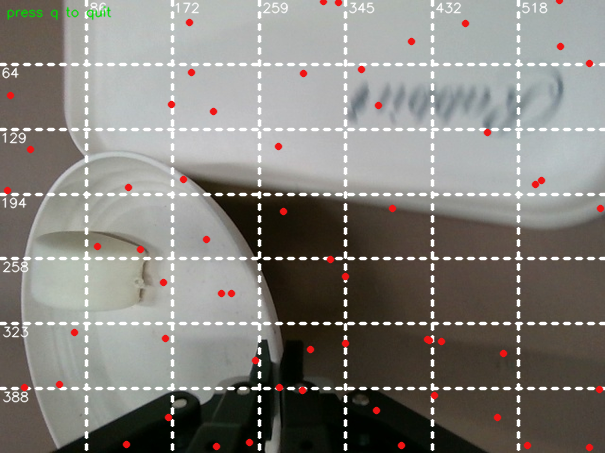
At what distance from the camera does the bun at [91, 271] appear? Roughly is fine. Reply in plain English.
7 in.

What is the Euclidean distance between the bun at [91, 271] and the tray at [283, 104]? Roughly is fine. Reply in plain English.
Estimated: 5 in.

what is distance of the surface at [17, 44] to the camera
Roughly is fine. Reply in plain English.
11 in, roughly.

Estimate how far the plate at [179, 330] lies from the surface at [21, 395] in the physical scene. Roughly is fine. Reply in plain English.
Looks like 9 in.

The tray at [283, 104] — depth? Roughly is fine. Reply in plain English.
7 in from the camera.

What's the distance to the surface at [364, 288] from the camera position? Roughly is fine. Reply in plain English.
About 7 in from the camera.

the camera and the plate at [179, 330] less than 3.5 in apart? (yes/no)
no

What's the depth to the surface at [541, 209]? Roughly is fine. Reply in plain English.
About 6 in.

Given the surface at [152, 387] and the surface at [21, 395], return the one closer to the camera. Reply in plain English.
I'd say the surface at [152, 387].

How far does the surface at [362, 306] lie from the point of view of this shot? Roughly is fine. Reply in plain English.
About 7 in from the camera.

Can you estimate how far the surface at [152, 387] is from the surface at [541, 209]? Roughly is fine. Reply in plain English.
9 in or so.

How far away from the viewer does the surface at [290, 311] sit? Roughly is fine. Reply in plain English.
Approximately 8 in.

